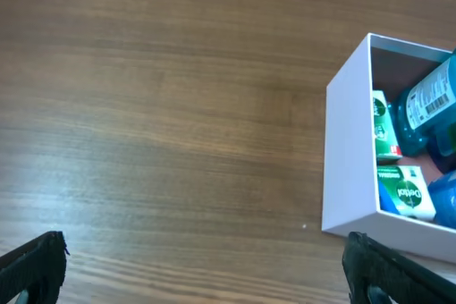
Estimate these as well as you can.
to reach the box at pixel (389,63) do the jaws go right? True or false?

True

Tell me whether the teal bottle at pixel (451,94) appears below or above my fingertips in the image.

Above

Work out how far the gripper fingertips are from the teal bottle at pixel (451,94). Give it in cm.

29.5 cm

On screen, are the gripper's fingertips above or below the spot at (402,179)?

Below

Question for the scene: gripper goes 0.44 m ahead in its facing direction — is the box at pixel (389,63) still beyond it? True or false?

False

